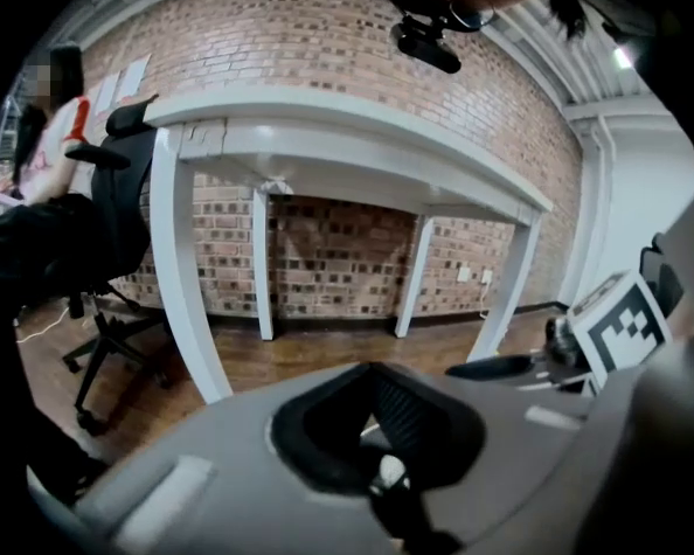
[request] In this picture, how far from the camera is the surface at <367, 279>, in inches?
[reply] Approximately 33.8 in.
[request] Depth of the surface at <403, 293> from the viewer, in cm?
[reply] Its depth is about 92.1 cm.
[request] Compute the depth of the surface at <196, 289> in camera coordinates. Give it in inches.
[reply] Estimated at 9.8 in.
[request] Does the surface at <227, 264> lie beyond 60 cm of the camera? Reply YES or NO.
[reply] YES.
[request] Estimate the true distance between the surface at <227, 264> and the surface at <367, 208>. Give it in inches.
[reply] About 26.8 in.
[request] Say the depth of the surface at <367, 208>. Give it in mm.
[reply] 748 mm, roughly.
